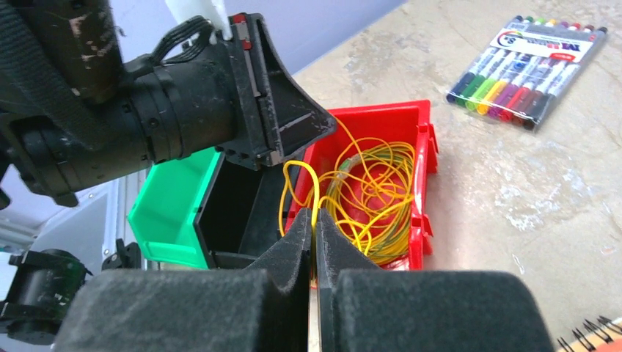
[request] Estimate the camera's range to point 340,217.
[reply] 13.9 inches
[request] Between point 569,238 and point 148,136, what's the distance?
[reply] 12.9 inches
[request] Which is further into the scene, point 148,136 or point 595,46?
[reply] Point 595,46
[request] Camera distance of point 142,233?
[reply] 16.3 inches
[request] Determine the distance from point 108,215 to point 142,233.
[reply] 7.9 inches
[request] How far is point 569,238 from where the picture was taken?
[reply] 10.4 inches
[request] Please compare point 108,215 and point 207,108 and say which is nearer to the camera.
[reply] Point 207,108
